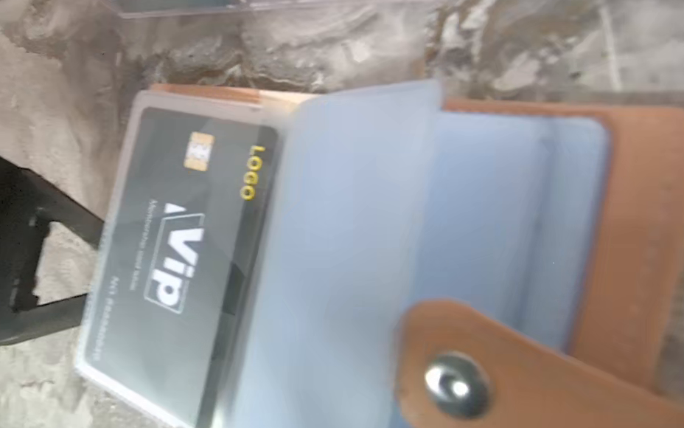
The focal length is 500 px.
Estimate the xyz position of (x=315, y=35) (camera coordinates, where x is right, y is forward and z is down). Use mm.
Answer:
(-9, 150, -50)

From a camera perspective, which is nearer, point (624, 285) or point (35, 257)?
point (624, 285)

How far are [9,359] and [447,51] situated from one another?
11.34 inches

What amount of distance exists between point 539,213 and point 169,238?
95mm

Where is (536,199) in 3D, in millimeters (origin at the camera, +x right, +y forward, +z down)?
(33, 104, -3)

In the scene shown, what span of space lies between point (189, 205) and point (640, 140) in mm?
102

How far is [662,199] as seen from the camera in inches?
3.93

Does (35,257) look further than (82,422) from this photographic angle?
No

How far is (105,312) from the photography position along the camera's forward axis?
0.150m

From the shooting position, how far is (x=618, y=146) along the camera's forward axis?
104mm

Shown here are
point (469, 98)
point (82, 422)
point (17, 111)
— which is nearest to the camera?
point (469, 98)

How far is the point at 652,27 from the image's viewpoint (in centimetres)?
10.5

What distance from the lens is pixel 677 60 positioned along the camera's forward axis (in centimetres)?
10.2

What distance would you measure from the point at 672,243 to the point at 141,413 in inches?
6.50

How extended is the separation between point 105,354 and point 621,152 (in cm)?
14.1

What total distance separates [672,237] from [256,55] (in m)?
0.117

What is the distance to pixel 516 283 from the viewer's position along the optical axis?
0.103 metres

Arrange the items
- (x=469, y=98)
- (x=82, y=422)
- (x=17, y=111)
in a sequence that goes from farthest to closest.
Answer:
(x=17, y=111)
(x=82, y=422)
(x=469, y=98)

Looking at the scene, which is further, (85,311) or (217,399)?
(85,311)

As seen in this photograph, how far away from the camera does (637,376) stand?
0.323 feet

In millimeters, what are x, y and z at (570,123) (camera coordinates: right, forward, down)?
(39, 104, -16)

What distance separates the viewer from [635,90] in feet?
0.344

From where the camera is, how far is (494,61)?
119 mm
